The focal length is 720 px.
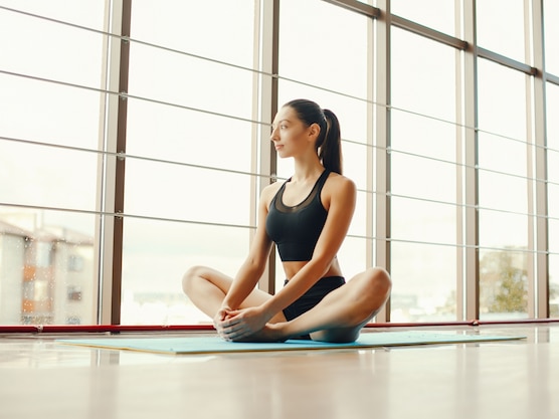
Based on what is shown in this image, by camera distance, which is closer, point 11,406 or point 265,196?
point 11,406

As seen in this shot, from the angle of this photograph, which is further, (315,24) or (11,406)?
(315,24)

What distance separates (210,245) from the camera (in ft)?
10.2

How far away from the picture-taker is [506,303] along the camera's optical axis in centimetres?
454

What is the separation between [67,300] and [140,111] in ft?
2.69

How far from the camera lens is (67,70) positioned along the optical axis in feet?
9.19

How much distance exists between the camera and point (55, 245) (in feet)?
8.97

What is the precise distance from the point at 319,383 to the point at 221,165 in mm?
2357

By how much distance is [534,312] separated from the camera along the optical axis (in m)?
4.70

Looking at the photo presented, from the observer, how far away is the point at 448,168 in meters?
4.19

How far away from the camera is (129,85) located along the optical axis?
116 inches

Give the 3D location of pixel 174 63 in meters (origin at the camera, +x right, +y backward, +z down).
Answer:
(-0.45, -3.09, -0.63)

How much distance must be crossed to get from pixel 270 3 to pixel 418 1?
1.25 m

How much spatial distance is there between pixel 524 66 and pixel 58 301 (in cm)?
346

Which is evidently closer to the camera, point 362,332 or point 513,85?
point 362,332

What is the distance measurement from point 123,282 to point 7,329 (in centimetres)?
72

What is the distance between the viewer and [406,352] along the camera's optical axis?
5.13 ft

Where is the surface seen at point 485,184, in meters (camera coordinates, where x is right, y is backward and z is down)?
(1.26, -4.38, -0.15)

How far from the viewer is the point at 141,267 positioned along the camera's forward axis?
9.55 ft

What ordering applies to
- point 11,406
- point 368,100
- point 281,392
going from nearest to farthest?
point 11,406 < point 281,392 < point 368,100

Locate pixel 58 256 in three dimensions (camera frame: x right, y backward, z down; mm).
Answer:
(-838, -2736, 180)

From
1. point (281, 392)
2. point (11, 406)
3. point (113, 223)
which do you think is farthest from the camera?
point (113, 223)

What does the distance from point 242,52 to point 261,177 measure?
0.62 m
